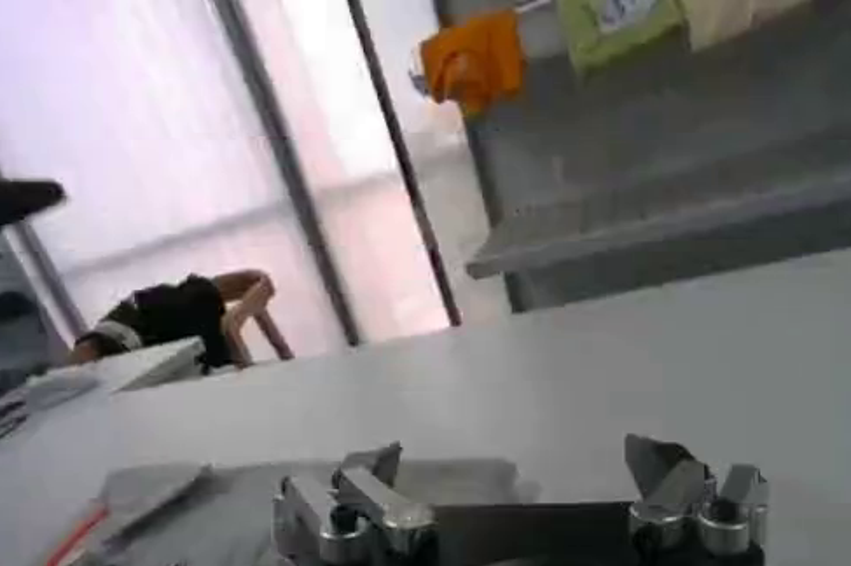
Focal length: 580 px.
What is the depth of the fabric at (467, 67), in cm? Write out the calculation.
Physical size ≈ 18.0 cm
Edge pixels: (426, 79), (522, 52)
Size in pixels = √((522 − 426)² + (79 − 52)²) = 100 px
Depth = focal length × physical size ÷ size in pixels = 580 × 18.0 ÷ 100 = 104.4 cm
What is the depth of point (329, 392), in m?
0.558
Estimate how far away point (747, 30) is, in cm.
91.3
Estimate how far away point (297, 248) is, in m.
1.982
